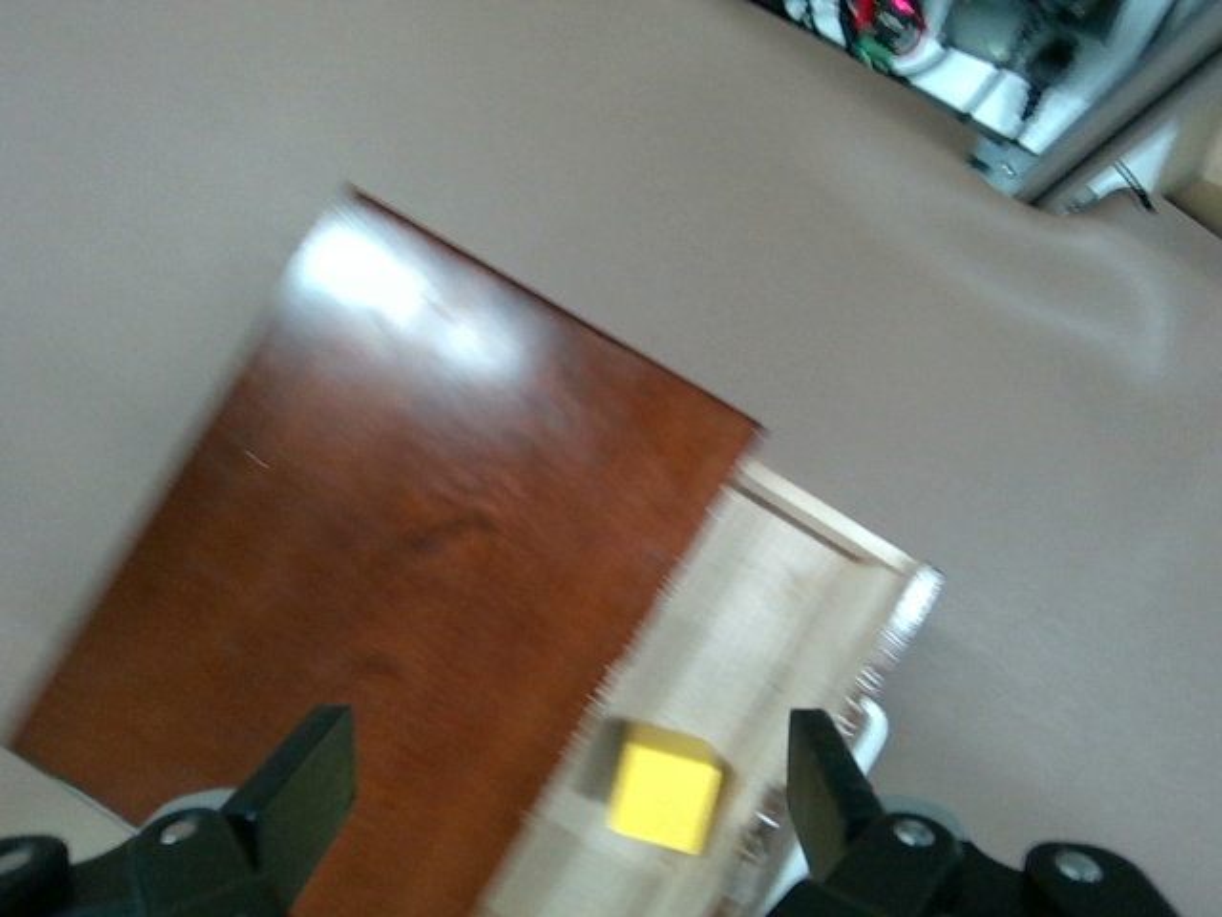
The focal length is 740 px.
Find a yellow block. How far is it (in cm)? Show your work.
Position in the image: (661, 789)
Edges: (652, 843), (681, 734)
Size in pixels = sqrt((681 - 652)^2 + (843 - 734)^2) = 113 px
Actual size: about 6.0 cm
Depth = focal length * actual size / size in pixels = 740 * 6.0 / 113 = 39.3 cm
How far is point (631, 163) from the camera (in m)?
0.608
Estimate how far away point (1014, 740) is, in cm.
55.8
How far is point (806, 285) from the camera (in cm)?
59.3
